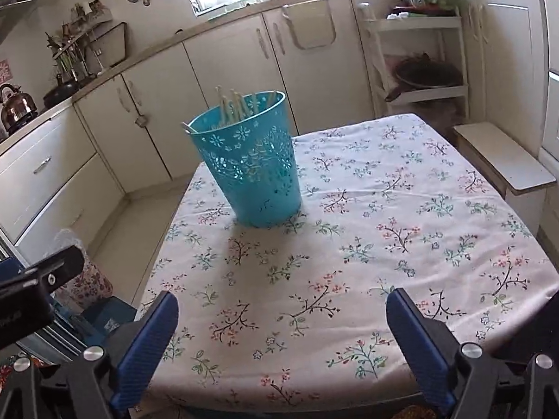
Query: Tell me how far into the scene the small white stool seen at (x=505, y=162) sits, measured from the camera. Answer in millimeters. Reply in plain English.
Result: The camera sees the small white stool seen at (x=505, y=162) at a depth of 589 mm.
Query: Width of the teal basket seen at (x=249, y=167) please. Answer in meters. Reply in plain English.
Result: The width across the teal basket seen at (x=249, y=167) works out to 0.114 m.
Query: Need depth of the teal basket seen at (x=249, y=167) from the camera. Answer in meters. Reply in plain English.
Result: The teal basket seen at (x=249, y=167) appears at a camera distance of 0.332 m.
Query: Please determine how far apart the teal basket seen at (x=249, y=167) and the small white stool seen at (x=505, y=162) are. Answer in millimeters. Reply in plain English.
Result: distance from the teal basket seen at (x=249, y=167) to the small white stool seen at (x=505, y=162) is roughly 698 mm
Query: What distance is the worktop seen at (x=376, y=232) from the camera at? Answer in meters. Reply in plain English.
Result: From the lens, the worktop seen at (x=376, y=232) is about 0.332 m away.
